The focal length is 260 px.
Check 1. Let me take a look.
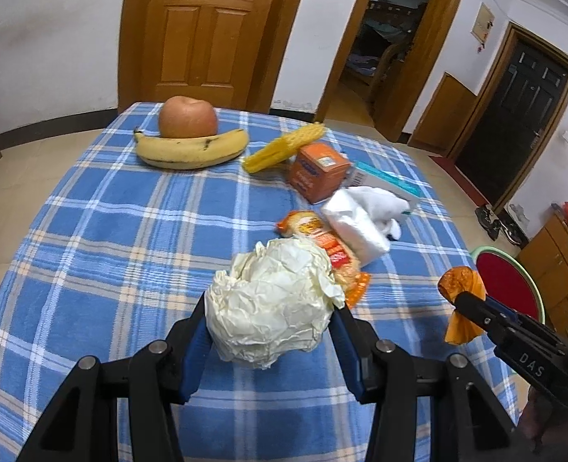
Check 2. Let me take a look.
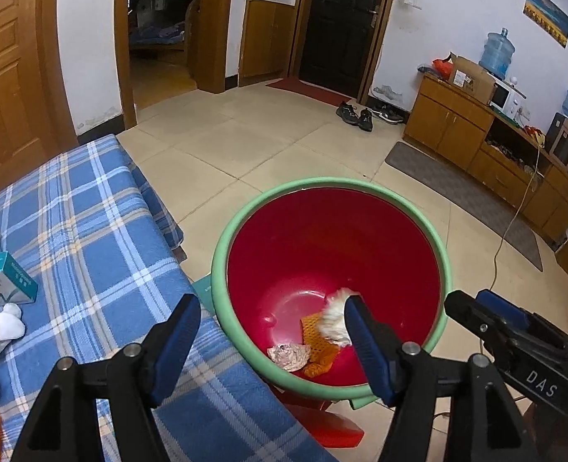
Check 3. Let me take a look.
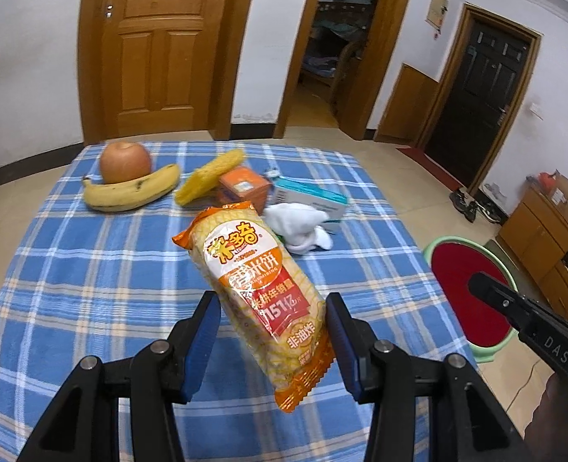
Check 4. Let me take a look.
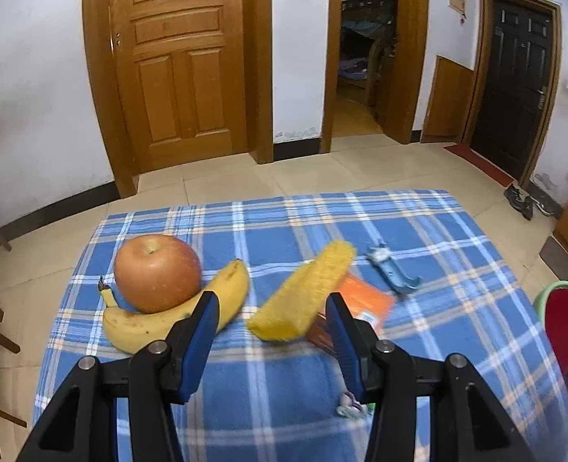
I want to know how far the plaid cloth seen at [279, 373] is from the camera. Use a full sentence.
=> The scene depth at the plaid cloth seen at [279, 373] is 17.1 cm.
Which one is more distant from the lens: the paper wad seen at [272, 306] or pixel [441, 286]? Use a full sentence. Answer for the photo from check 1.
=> Seen from the camera, of the paper wad seen at [272, 306] and pixel [441, 286] the further one is pixel [441, 286].
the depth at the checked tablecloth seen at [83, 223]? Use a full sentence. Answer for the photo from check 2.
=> Seen from the camera, the checked tablecloth seen at [83, 223] lies at a depth of 19.1 cm.
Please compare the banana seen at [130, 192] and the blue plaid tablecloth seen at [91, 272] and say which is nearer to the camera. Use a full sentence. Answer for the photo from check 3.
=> Of the banana seen at [130, 192] and the blue plaid tablecloth seen at [91, 272], the one in front from the camera's view is the blue plaid tablecloth.
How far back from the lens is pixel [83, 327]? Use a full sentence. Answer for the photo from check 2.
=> Looking through the camera, pixel [83, 327] is about 13.3 cm away.
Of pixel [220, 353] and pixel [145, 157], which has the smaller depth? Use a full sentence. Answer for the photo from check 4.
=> Pixel [220, 353] and pixel [145, 157] differ in depth, and the closer of them is pixel [220, 353].
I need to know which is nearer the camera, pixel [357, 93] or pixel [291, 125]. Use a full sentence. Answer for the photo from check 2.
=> Comparing how far pixel [357, 93] and pixel [291, 125] are from the camera, the nearer is pixel [291, 125].
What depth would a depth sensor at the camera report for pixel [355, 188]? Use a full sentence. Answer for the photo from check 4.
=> The camera is separated from pixel [355, 188] by 141.5 cm.
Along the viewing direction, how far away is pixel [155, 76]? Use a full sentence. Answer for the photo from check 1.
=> The camera sees pixel [155, 76] at a depth of 130.0 cm.
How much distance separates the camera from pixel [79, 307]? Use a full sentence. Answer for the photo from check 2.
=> In camera coordinates, pixel [79, 307] has a depth of 14.2 cm.
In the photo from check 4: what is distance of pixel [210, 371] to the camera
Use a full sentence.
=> Measured from the camera, pixel [210, 371] is 16.9 cm away.
